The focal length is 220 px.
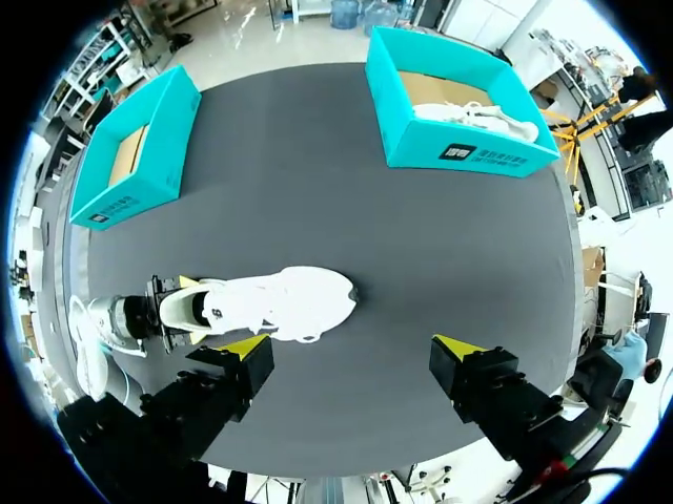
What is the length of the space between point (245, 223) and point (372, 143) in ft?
0.889

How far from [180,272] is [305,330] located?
0.898 ft

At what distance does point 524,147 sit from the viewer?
0.880 feet

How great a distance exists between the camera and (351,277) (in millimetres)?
353

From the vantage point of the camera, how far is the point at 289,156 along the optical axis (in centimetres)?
35.7

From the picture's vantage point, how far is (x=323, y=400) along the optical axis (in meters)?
0.333

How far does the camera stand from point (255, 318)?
0.254m

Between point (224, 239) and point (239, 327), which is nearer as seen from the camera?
point (239, 327)

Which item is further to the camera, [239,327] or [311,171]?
[311,171]

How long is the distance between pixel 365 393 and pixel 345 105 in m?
0.556

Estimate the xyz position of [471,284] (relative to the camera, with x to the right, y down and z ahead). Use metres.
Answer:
(0.222, 0.048, 0.371)

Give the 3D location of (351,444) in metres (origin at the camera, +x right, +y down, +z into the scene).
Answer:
(-0.003, 0.376, 0.328)

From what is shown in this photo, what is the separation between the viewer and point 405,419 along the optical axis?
34.2 centimetres

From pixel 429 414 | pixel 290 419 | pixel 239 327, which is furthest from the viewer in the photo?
pixel 429 414

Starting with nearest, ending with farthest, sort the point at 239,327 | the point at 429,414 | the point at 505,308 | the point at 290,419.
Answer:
1. the point at 239,327
2. the point at 290,419
3. the point at 429,414
4. the point at 505,308

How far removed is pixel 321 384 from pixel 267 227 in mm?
284

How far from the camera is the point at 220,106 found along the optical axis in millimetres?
353

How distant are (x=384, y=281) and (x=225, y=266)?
0.272 metres

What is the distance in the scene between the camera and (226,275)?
334mm

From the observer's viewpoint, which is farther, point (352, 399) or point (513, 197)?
point (513, 197)

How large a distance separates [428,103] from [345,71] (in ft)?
0.686

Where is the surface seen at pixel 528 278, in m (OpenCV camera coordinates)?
(0.399, 0.046, 0.387)

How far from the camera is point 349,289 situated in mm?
300
